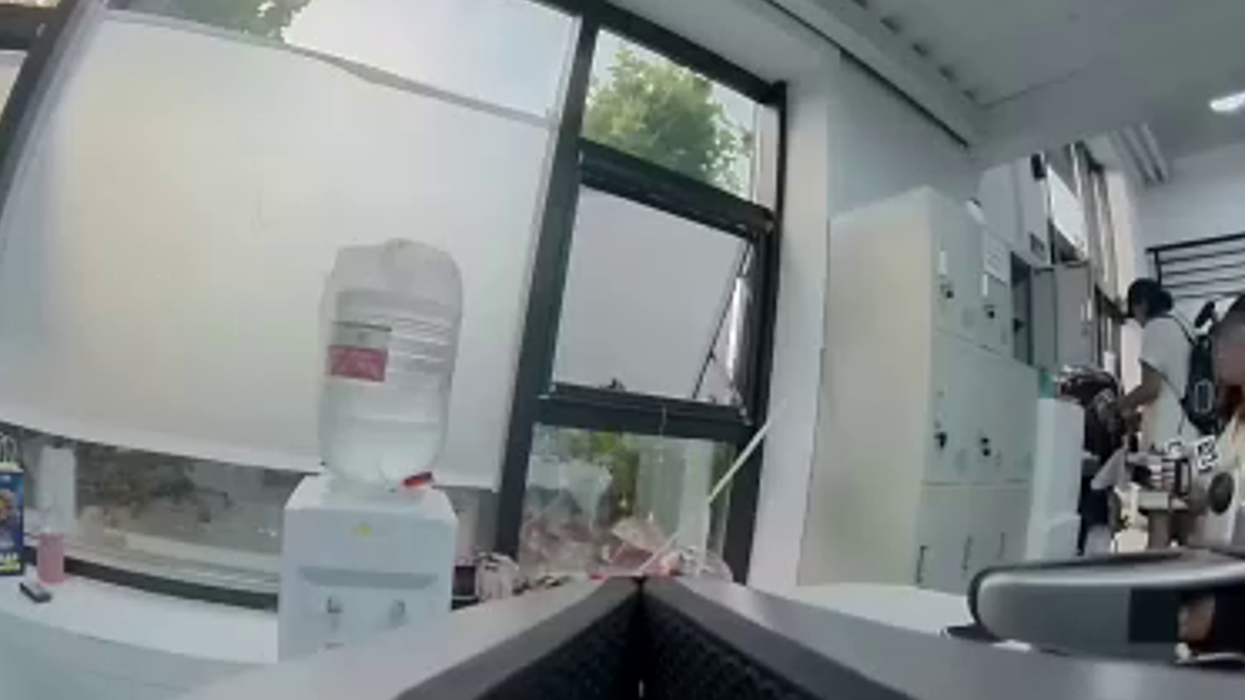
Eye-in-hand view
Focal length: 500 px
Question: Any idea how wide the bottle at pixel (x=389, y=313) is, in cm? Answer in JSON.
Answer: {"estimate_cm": 23}

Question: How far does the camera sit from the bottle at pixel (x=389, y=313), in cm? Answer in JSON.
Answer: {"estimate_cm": 84}

